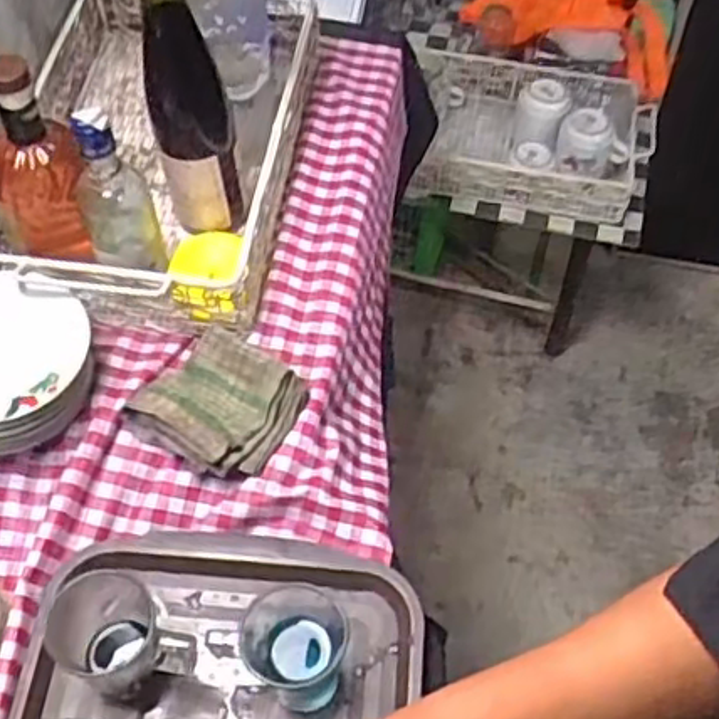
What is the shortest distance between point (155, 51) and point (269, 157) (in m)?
0.158

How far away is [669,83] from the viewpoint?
163.3 centimetres

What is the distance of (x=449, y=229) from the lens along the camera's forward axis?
1855 mm

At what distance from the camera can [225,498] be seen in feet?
2.592

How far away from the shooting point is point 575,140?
1.455 m

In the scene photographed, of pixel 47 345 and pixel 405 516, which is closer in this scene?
pixel 47 345

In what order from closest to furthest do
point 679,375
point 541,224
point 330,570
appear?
point 330,570
point 541,224
point 679,375

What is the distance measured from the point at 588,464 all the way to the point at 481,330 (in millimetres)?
370

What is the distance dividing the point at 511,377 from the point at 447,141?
0.484 meters

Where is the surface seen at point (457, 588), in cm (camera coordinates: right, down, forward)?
(16.4, 38.3, 154.6)

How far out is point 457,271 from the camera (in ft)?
5.970

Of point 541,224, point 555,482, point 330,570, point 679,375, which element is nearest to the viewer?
point 330,570

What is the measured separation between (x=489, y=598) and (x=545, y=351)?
1.831 ft

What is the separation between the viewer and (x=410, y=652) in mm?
726

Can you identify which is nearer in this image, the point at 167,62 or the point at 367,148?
the point at 167,62

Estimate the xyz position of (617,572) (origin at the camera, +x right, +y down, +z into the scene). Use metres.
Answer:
(0.438, 0.361, 1.569)

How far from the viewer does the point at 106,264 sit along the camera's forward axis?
2.715 feet

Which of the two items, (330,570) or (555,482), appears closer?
(330,570)

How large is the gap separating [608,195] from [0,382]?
102.2 cm

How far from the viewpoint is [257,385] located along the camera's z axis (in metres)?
0.817

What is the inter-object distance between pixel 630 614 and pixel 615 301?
1.517 meters

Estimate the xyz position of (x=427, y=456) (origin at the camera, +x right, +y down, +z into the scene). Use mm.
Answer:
(125, 177, 1705)

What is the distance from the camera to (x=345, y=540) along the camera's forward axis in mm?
790
